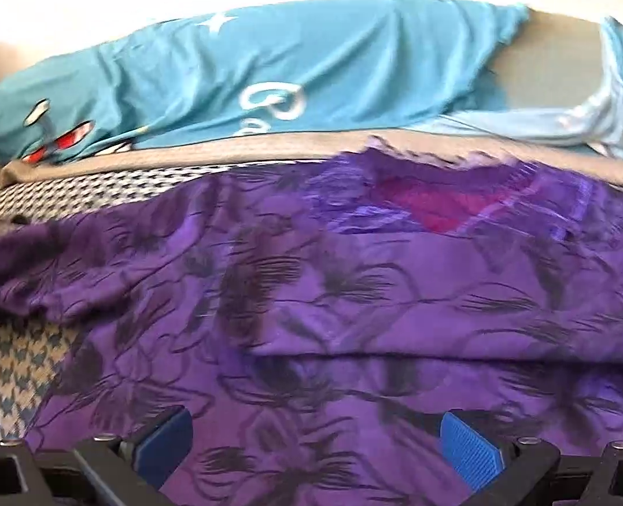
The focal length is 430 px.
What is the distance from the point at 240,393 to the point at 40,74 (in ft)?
2.029

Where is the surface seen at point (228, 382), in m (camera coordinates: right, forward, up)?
(-0.047, 0.233, -0.072)

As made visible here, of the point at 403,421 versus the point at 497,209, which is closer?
the point at 403,421

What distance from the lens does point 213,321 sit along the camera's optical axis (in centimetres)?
27.2

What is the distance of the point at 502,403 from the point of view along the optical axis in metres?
0.190

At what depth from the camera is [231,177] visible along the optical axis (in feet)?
1.244

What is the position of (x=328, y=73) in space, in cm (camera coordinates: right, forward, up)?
(1.8, 44.8, 19.9)

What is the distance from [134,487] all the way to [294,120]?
0.455 meters

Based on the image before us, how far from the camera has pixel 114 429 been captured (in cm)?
20.8

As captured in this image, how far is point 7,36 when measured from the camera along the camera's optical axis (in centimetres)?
58.7

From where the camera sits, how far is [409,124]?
43.4cm

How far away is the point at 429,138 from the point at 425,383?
283 millimetres

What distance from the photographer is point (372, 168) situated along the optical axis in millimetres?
363

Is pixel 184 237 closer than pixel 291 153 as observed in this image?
Yes

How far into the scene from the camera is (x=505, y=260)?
0.270 m

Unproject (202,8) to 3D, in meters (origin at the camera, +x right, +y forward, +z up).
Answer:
(-0.150, 0.524, 0.347)

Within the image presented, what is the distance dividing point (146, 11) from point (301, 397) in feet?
1.953

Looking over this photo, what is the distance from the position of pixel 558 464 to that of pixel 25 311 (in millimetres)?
349

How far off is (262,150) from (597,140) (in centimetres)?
36.4

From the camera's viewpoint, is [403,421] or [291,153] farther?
[291,153]

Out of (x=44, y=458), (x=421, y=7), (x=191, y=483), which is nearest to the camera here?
(x=44, y=458)

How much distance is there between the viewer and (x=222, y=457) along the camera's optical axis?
0.635 feet

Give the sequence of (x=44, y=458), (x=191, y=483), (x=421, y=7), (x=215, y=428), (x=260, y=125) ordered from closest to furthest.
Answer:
(x=44, y=458), (x=191, y=483), (x=215, y=428), (x=421, y=7), (x=260, y=125)
